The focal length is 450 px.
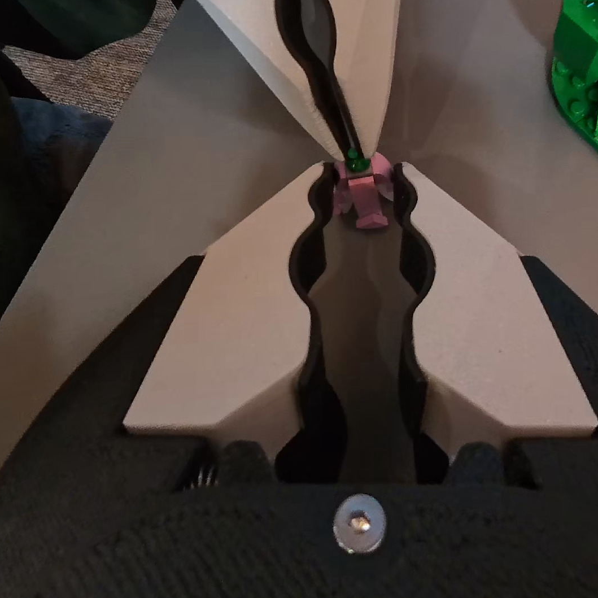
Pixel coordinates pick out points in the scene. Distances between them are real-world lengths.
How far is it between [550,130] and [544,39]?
0.04m

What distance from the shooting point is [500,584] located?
5.0cm

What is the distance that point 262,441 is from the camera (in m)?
0.08

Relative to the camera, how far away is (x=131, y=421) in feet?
0.24

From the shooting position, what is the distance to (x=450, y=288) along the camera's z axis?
85mm

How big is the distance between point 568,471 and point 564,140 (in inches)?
5.01

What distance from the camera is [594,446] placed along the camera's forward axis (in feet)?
0.20

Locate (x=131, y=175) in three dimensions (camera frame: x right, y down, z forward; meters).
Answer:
(-0.065, -0.053, 0.189)

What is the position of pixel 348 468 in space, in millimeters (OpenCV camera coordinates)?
(17, 47, 146)

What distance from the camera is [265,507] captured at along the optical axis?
0.192 feet

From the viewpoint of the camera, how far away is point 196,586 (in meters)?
0.05

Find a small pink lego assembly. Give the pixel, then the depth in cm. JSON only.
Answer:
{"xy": [361, 196], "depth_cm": 13.7}

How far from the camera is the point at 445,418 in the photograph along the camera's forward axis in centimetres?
7.2
